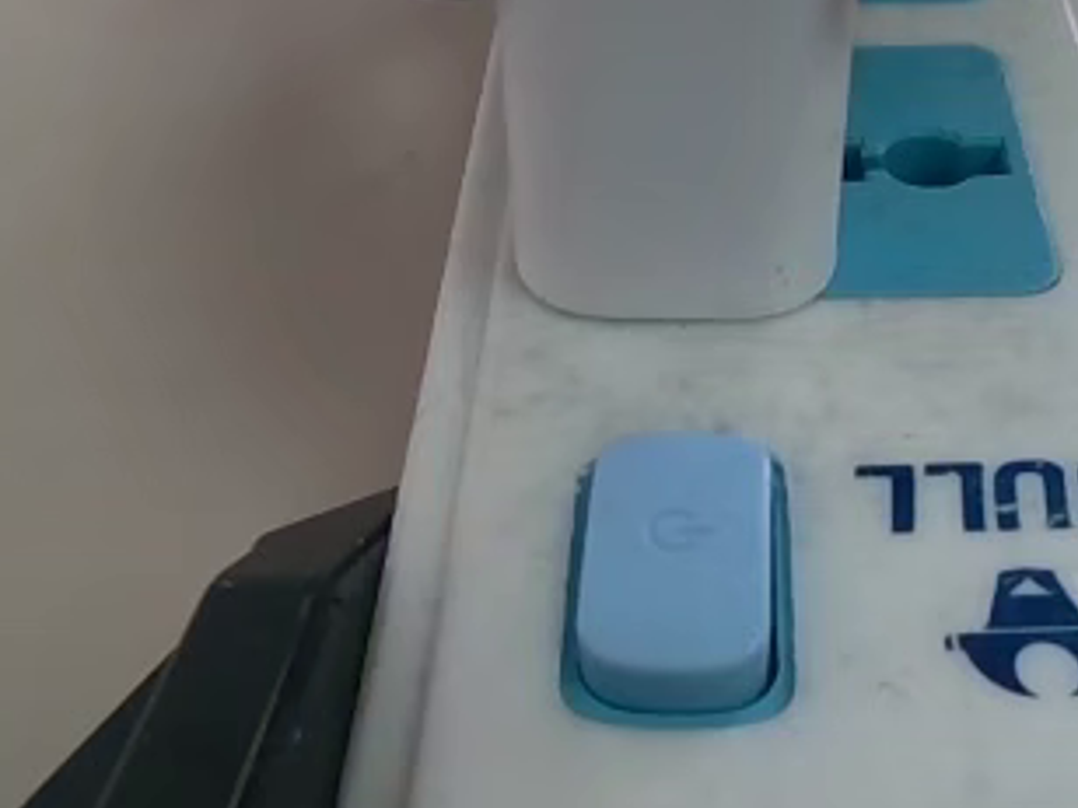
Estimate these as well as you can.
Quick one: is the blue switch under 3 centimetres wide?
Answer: Yes
